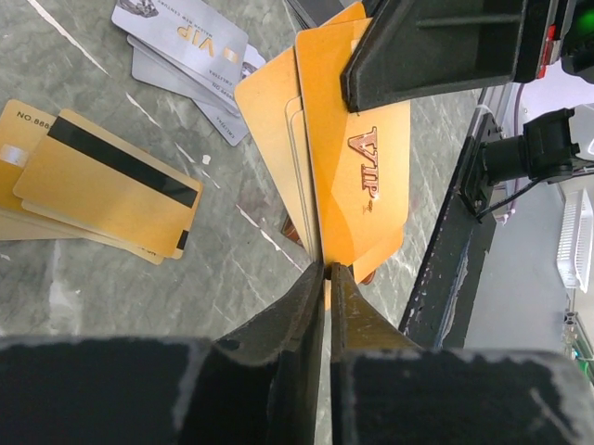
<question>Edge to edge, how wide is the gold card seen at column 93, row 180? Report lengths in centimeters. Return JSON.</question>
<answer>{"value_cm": 6}</answer>
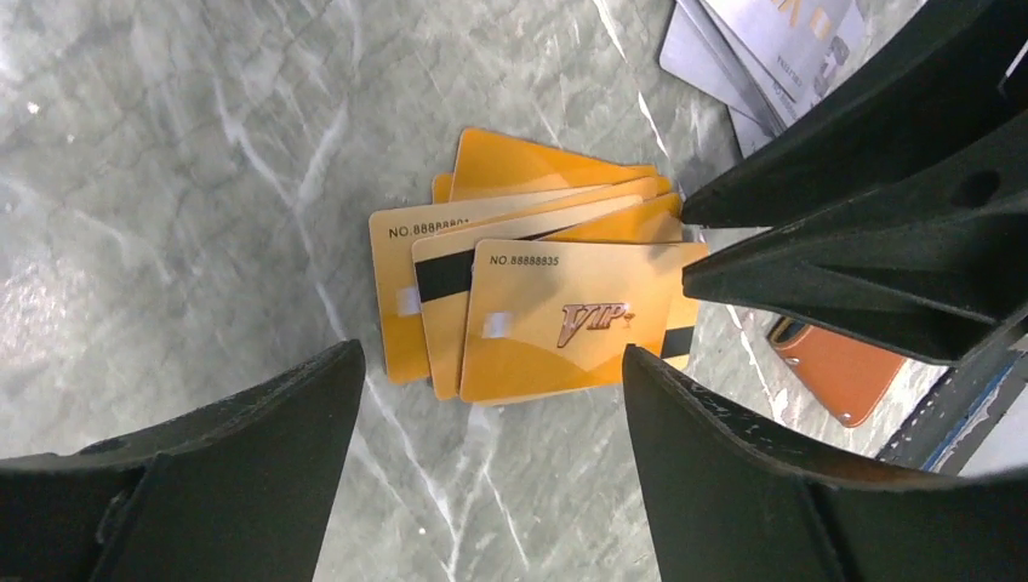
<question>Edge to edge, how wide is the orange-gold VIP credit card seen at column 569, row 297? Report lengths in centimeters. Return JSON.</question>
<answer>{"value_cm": 5}</answer>
